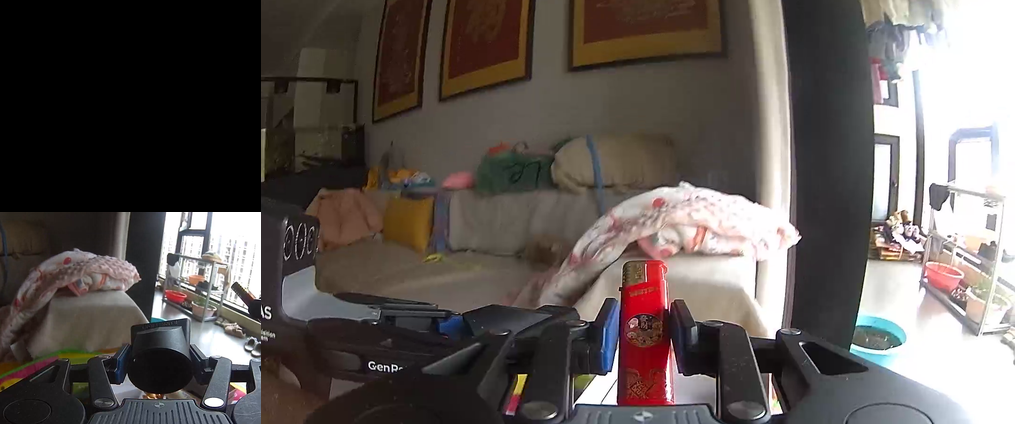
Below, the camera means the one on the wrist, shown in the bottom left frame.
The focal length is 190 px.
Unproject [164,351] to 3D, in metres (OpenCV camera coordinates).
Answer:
(0.021, 0.021, 0.112)

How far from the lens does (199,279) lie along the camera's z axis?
2247 millimetres

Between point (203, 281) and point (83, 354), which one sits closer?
point (83, 354)

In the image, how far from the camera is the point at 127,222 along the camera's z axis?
0.754 m

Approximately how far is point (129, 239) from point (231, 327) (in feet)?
5.113

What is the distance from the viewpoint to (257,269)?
73.96 inches

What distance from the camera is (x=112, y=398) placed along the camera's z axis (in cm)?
6.8

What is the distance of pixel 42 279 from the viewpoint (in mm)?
500

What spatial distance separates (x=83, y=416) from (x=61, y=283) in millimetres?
434

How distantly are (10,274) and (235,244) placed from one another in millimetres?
2513

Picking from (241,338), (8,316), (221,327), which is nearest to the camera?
(8,316)

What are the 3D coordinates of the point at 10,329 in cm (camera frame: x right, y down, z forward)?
(-32.9, 3.9, 43.2)

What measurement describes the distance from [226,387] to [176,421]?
2.7 centimetres

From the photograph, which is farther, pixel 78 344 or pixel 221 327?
pixel 221 327

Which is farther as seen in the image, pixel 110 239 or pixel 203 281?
pixel 203 281

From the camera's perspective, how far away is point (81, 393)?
32.5 centimetres

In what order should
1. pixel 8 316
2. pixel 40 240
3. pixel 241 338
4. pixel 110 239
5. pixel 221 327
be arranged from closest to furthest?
pixel 8 316 → pixel 110 239 → pixel 40 240 → pixel 241 338 → pixel 221 327

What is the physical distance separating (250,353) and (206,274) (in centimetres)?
130.5

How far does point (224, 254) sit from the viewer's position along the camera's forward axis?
2.237m

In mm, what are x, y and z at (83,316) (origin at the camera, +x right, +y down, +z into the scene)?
(-120, -2, 465)

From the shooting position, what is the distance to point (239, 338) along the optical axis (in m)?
1.775

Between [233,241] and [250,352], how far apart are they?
1.519 metres

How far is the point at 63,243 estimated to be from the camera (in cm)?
105.6
